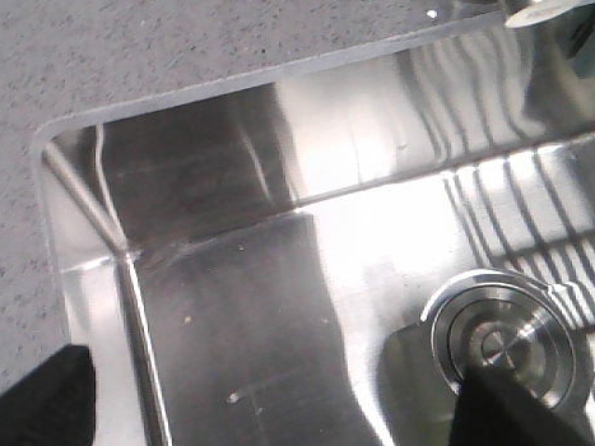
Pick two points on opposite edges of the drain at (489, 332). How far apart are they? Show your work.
Actual span ≈ 11.4 cm
Edges: (428, 322), (573, 347)
Span in the image = √((573 − 428)² + (347 − 322)²) = 147 px
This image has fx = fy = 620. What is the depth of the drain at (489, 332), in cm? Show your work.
Distance = focal length × actual span ÷ span in the image = 620 × 11.4 ÷ 147 = 48.1 cm
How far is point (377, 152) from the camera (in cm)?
49.5
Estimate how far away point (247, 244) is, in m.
0.532
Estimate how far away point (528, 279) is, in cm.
52.1
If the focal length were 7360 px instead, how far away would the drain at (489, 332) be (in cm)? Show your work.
Distance = focal length × actual span ÷ span in the image = 7360 × 11.4 ÷ 147 = 570.8 cm
